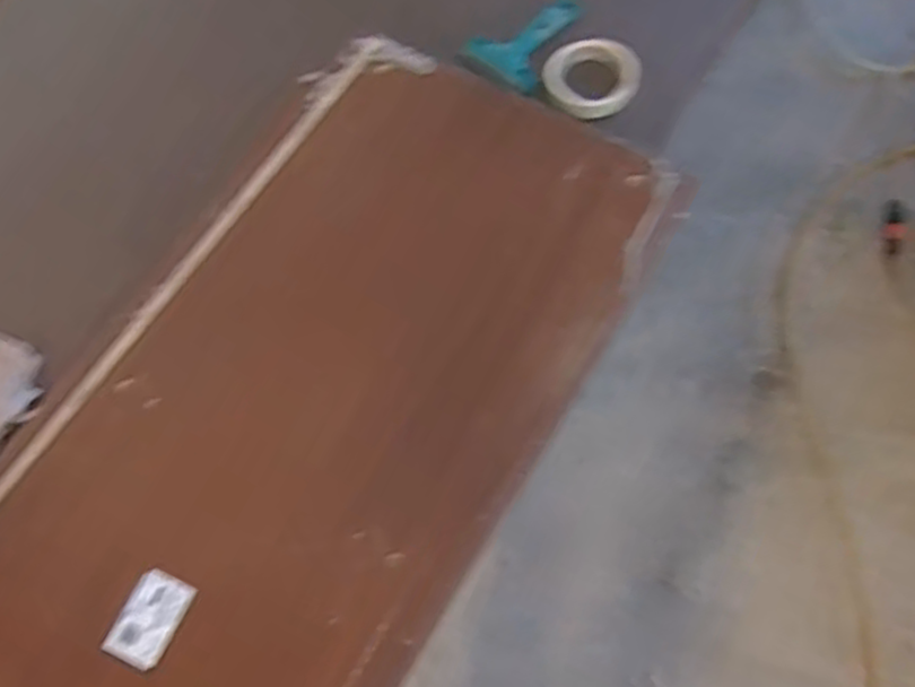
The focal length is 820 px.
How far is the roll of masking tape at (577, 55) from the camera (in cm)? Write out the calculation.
Edges: (540, 79), (641, 79)
Actual size ~ 11.2 cm
Apparent size = 641 - 540 = 101 px
Depth = focal length * actual size / apparent size = 820 * 11.2 / 101 = 90.9 cm
